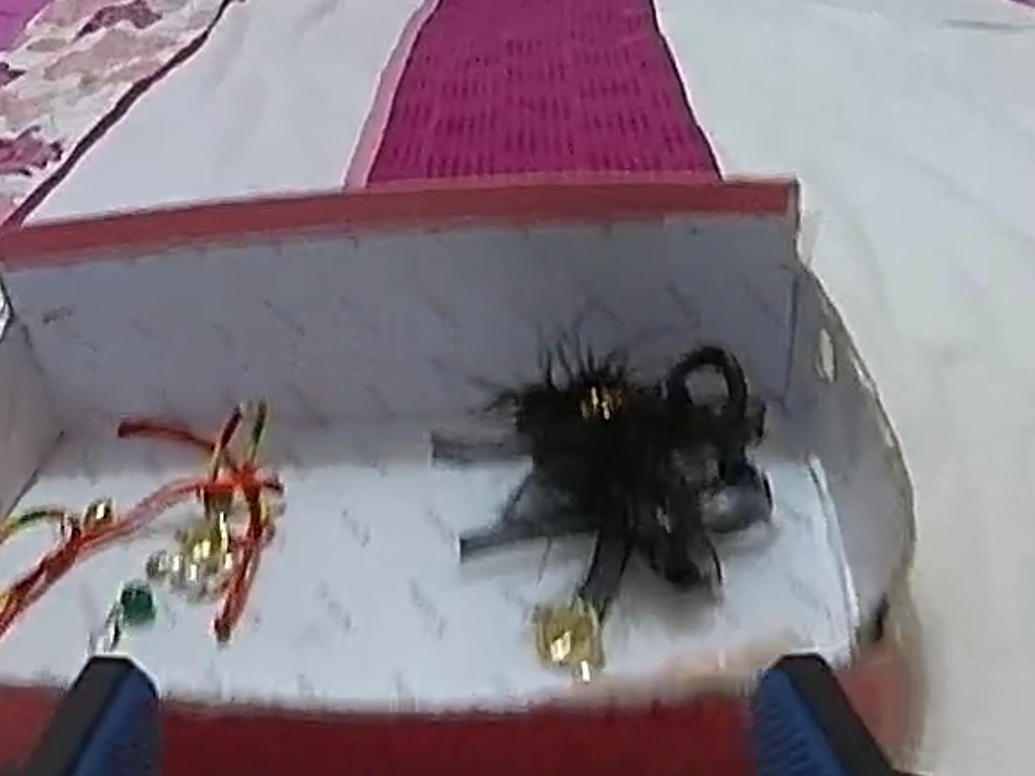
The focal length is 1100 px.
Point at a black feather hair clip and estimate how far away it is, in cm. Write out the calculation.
Pixel: (640, 463)
Endpoints: (536, 375), (699, 591)
Apparent size = √((699 - 536)² + (591 - 375)²) = 271 px
Real size ≈ 7.6 cm
Distance from the camera = focal length · real size / apparent size = 1100 · 7.6 / 271 = 30.8 cm
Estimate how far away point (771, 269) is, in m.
0.318
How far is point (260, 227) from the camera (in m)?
0.338
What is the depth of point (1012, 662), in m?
0.240
